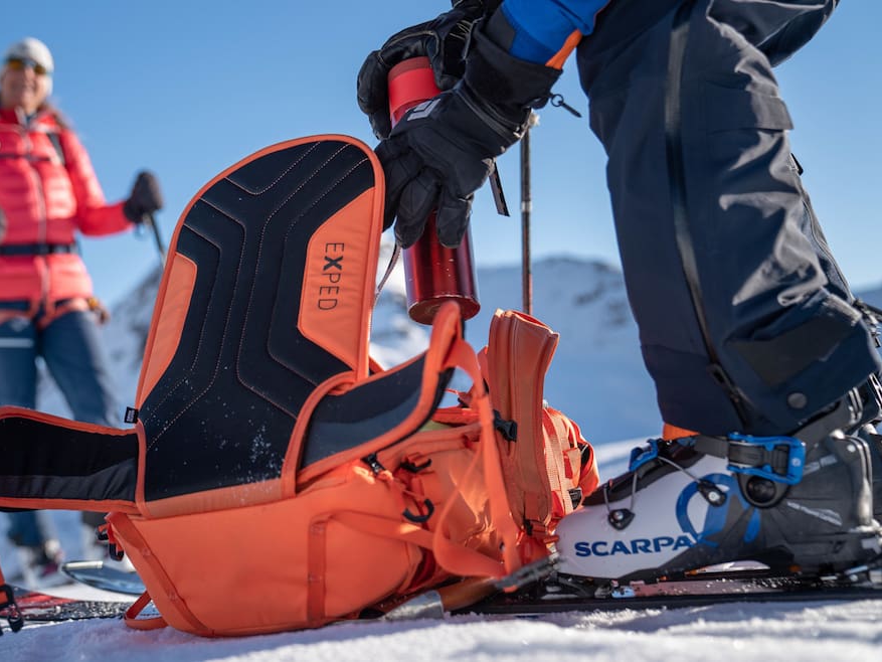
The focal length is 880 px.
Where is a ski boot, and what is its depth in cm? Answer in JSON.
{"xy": [734, 504], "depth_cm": 74.5}
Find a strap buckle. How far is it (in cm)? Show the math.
Position in the image: (767, 457)
Edges: (729, 450), (803, 464)
Span in pixels = √((803 − 729)² + (464 − 450)²) = 75 px
Actual span ≈ 6.2 cm
Depth = focal length × actual span / span in pixels = 880 × 6.2 / 75 = 72.7 cm
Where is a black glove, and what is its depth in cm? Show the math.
Position in the image: (460, 137)
Edges: (396, 238), (512, 28)
Span in pixels = √((512 − 396)² + (238 − 28)²) = 240 px
Actual span ≈ 24.3 cm
Depth = focal length × actual span / span in pixels = 880 × 24.3 / 240 = 89.1 cm
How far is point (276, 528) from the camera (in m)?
0.729
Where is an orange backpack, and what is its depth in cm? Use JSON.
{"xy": [291, 428], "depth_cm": 74.0}
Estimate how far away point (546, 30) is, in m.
0.816
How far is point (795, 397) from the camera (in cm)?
71.3
